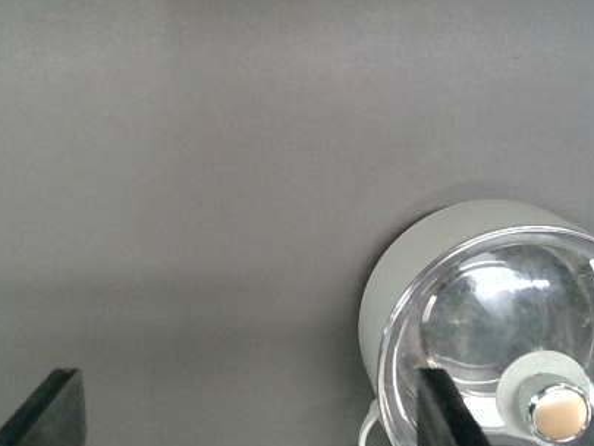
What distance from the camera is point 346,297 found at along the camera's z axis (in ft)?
1.916

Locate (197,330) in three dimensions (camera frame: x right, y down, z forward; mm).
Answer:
(-103, 110, 588)

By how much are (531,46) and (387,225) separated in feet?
0.723

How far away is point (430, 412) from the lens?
168mm

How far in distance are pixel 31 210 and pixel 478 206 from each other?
437 mm

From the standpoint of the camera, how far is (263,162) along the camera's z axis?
1.831 feet

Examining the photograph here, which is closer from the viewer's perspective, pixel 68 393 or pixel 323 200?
pixel 68 393

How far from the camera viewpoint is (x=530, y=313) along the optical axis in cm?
52.9

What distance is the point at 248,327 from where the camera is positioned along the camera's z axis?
0.588 meters

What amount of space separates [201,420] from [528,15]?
1.715ft

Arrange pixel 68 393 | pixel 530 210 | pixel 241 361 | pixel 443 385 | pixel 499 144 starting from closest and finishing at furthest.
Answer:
pixel 68 393, pixel 443 385, pixel 530 210, pixel 499 144, pixel 241 361

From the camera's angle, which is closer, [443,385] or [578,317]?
[443,385]

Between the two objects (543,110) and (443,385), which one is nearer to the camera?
(443,385)

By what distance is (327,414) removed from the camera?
1.991 feet

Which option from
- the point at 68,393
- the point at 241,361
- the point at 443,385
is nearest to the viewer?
the point at 68,393

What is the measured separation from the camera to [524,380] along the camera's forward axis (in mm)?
419

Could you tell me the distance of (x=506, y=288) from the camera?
52.2 centimetres

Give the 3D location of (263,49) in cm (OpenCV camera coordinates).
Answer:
(-3.3, -16.8, 53.9)

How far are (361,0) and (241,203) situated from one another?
228 millimetres

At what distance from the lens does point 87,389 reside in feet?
1.957

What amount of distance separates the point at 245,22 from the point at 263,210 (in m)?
0.183

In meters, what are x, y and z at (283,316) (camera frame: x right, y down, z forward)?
(-0.014, 0.094, 0.587)

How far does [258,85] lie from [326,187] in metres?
0.119
